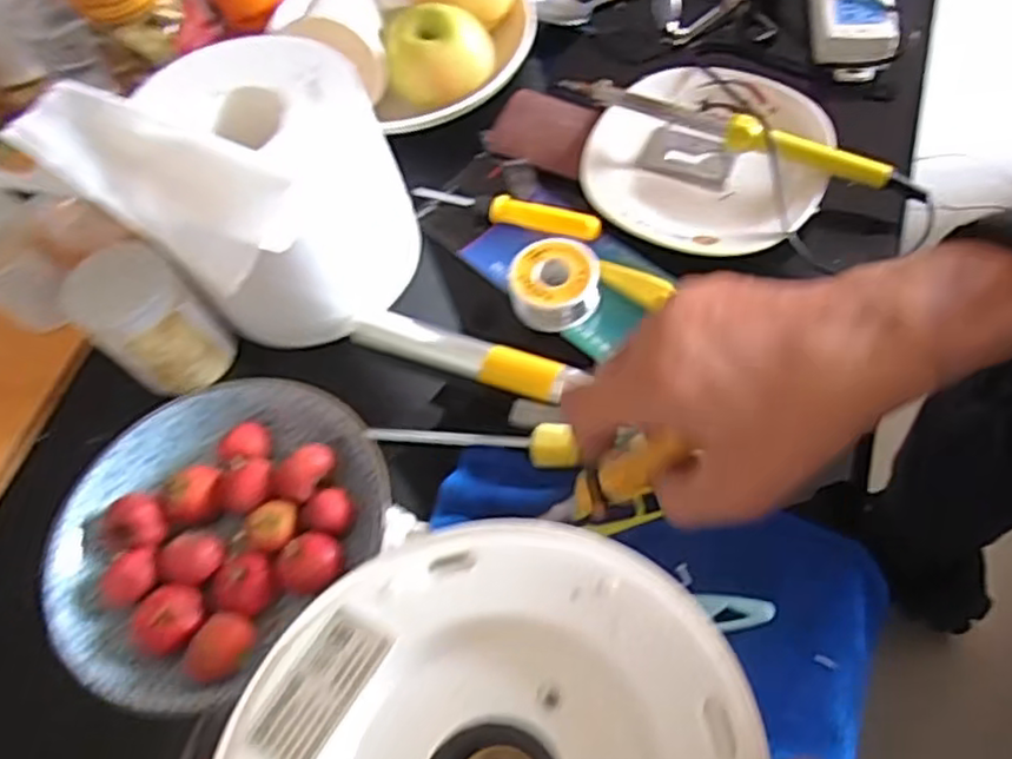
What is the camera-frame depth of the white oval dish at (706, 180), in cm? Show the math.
Edge pixels: (584, 144), (835, 144)
Physical span parallel to the image plane ≈ 18.0 cm
Span in the image = 835 - 584 = 251 px
Focal length ≈ 790 px
Distance = focal length * physical span / span in the image = 790 * 18.0 / 251 = 56.7 cm
